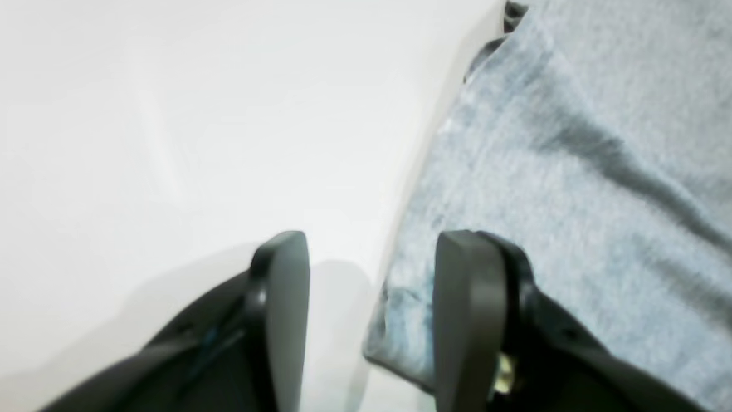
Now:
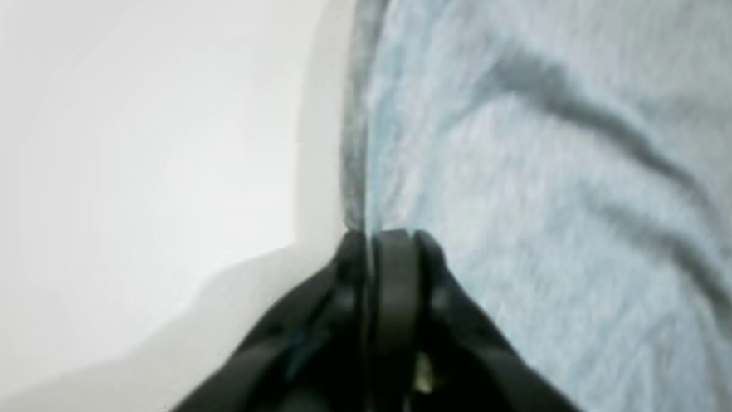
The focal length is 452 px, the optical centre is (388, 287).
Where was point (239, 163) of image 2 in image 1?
[369, 228]
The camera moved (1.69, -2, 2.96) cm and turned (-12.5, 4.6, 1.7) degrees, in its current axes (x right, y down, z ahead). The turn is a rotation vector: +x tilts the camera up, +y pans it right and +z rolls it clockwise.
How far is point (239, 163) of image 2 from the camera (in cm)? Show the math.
Match in image 1: (369, 228)
Lens distortion: small
With the camera's turn undone = (369, 228) rotated by (12.5, -4.6, -1.7) degrees = (327, 123)
Disparity in x = 327 − 239 = 88 px
Pixels from centre = 327 − 388 = -61 px
Depth = (focal length × move right − pixels from centre × move ahead) ÷ disparity = (452 × 1.69 − (-61) × 2.96) ÷ 88 = (763.88 − (-180.56)) ÷ 88 = 944.44 ÷ 88 = 10.7 cm
